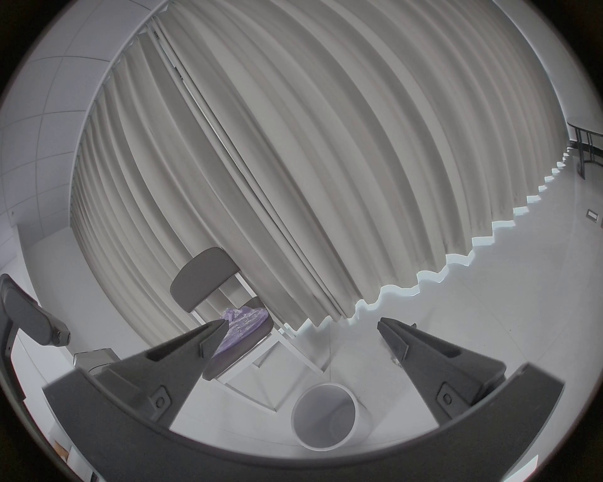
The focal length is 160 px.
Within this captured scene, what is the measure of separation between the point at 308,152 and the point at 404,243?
60.5 centimetres

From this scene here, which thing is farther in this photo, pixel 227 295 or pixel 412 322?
pixel 227 295

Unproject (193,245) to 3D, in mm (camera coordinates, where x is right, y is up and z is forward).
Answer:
(-666, -27, 900)

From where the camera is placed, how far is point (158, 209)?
0.86 m

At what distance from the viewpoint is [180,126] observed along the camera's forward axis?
592 millimetres

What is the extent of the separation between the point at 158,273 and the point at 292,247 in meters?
1.23

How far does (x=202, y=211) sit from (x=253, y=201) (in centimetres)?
33.9

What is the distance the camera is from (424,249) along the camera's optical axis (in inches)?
29.06

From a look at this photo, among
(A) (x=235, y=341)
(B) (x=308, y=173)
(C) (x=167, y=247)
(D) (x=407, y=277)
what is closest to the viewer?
(A) (x=235, y=341)

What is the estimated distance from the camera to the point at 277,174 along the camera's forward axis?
69.1cm

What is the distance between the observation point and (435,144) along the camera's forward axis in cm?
46.7

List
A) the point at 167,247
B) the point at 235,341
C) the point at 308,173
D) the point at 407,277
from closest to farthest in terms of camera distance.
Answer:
the point at 235,341 < the point at 308,173 < the point at 407,277 < the point at 167,247

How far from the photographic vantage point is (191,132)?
24.68 inches

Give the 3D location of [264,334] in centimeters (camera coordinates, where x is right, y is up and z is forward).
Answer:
(-13.5, -34.7, 54.9)

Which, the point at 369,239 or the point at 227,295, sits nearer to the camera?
the point at 369,239

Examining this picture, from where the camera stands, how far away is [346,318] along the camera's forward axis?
0.93m

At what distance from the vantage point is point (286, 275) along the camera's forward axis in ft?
2.91

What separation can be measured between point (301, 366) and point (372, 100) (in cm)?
130.9

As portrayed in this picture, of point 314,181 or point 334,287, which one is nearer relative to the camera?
point 314,181

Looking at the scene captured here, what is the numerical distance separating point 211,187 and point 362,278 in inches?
35.13

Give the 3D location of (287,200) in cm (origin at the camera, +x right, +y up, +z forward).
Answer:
(-6.0, 18.0, 69.8)

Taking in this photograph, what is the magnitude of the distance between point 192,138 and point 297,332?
1.34 m

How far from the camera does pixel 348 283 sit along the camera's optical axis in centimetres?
89.9
